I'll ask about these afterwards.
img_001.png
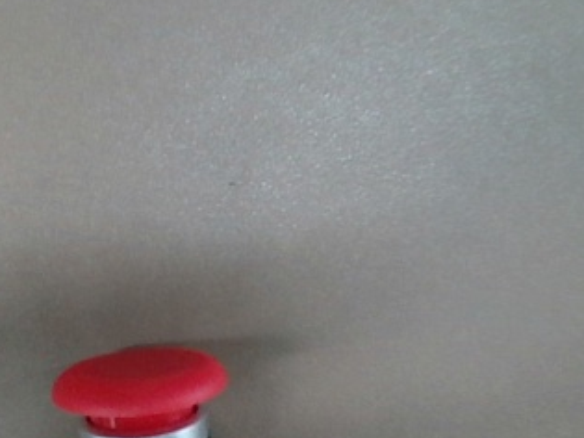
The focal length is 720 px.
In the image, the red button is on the left.
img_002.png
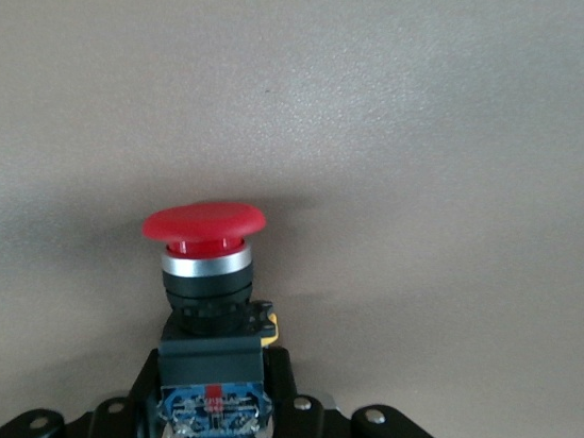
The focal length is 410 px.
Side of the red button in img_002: left.
